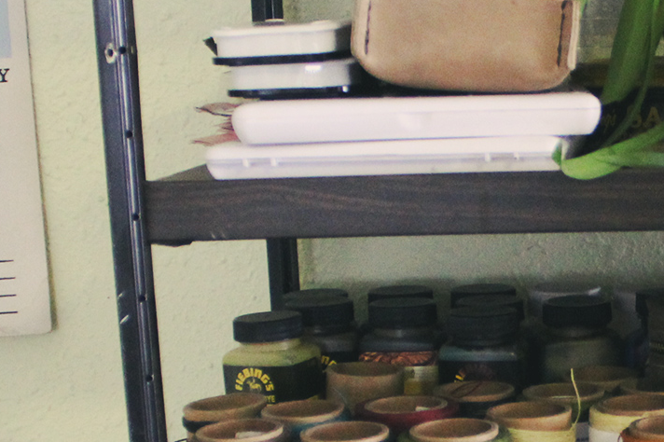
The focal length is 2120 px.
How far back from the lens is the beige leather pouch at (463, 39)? Close to 110.5 centimetres.
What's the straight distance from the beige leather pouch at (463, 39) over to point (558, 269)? About 34.9 centimetres, straight-line.
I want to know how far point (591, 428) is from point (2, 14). 52.2 centimetres
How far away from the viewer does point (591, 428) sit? Looks like 117.6 centimetres.
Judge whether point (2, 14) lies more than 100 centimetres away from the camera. Yes
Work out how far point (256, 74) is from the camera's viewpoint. It's roughly 111.4 centimetres from the lens.
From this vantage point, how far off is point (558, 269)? About 143.5 centimetres.
